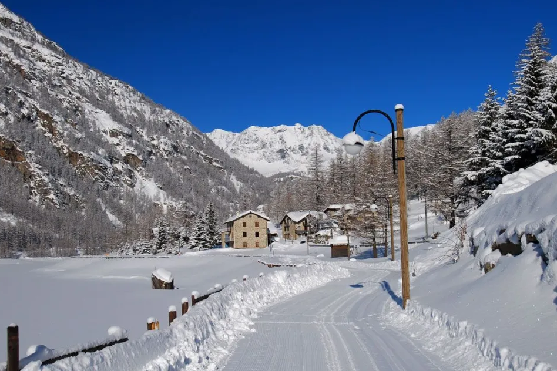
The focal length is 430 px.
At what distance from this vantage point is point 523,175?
71.6ft

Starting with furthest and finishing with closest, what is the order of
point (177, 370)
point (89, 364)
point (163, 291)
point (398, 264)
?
1. point (398, 264)
2. point (163, 291)
3. point (177, 370)
4. point (89, 364)

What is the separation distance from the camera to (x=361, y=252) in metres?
53.5

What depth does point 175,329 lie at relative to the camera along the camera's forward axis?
8.34 metres

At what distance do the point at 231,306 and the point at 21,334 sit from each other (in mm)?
8623

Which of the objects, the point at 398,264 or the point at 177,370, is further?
the point at 398,264

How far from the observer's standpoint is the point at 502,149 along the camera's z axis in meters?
32.7

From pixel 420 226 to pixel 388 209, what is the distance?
16.4 m

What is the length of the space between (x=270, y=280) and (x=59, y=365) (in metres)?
14.1

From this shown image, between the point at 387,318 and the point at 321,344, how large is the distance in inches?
156

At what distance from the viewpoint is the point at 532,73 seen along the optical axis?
2973 centimetres

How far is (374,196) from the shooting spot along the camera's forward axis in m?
45.6

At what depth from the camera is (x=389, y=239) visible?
2308 inches

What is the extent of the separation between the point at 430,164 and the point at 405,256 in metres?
58.4

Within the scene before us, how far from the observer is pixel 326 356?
8385 mm

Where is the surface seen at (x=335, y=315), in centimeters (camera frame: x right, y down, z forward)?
(176, 399, 1316)

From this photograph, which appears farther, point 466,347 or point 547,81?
point 547,81

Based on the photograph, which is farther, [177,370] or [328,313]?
[328,313]

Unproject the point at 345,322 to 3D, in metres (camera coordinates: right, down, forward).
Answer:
(1.86, 3.82, 11.96)

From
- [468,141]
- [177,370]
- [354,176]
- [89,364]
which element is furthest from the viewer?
[354,176]

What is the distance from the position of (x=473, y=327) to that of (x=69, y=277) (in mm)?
51725

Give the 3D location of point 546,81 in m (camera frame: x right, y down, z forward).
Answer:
(17.73, -6.88, 28.80)

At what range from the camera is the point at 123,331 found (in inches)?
262
